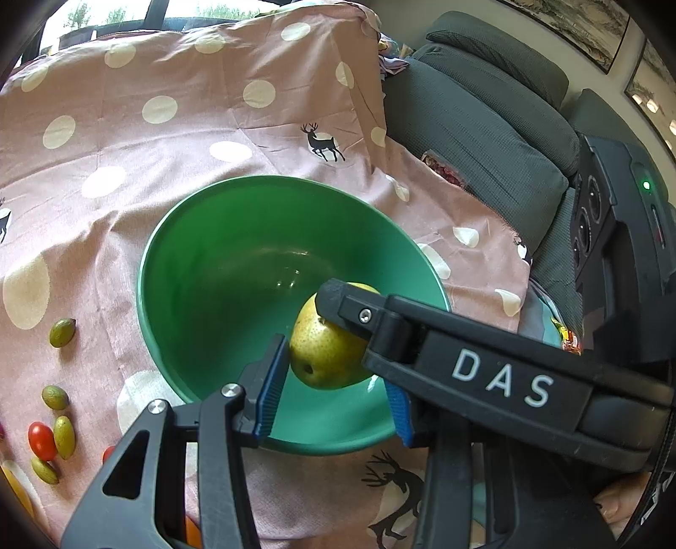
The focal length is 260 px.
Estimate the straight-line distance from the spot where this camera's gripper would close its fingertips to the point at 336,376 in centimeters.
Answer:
2.1

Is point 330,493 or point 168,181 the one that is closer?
point 330,493

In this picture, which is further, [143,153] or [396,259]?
[143,153]

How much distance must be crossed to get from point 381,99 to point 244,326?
609mm

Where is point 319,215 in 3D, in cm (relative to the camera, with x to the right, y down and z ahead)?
(-1.8, -5.5, 22.9)

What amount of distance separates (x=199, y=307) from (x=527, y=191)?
70.4 cm

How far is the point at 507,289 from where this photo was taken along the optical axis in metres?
0.418

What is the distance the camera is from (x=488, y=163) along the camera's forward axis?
52.4 centimetres

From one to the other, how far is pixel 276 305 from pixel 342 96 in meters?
0.471

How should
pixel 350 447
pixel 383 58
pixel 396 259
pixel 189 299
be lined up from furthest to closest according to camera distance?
pixel 383 58, pixel 396 259, pixel 189 299, pixel 350 447

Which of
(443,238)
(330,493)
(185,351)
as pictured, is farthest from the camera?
(443,238)

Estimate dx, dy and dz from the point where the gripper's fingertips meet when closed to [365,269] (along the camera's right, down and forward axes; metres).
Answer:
(0.025, -0.041, 0.112)

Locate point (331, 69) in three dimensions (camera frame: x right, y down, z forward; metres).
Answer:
(-0.015, -0.435, 0.418)

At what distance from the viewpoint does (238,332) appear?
18.4 cm

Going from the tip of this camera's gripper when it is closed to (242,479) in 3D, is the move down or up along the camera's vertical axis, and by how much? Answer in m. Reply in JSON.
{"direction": "down", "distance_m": 0.018}

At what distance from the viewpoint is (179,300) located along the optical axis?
16.0cm

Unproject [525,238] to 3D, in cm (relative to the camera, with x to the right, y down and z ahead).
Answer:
(46.2, -9.3, 51.6)

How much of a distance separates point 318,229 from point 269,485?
0.207 metres

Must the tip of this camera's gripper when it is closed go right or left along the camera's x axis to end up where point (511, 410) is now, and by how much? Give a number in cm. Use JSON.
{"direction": "right", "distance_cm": 3.1}

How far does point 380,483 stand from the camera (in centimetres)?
13.1

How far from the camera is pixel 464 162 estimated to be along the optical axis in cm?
53.9

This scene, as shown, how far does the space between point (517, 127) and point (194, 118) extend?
0.851 meters

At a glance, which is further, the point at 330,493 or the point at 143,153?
the point at 143,153

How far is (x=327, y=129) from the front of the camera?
47.0 cm

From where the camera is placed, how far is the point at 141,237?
17.6cm

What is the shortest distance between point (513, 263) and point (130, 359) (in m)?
0.626

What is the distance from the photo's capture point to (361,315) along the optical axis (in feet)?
0.306
